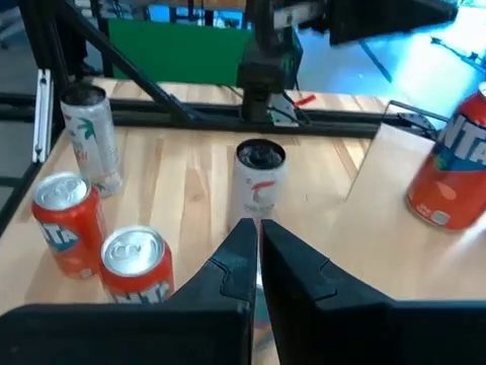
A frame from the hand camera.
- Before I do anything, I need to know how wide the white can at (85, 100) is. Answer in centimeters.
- Roughly 5.4 cm
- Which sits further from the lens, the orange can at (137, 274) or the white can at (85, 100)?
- The white can
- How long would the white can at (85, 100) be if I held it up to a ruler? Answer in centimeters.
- Roughly 16.2 cm
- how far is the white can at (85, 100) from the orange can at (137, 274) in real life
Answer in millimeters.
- Roughly 241 mm
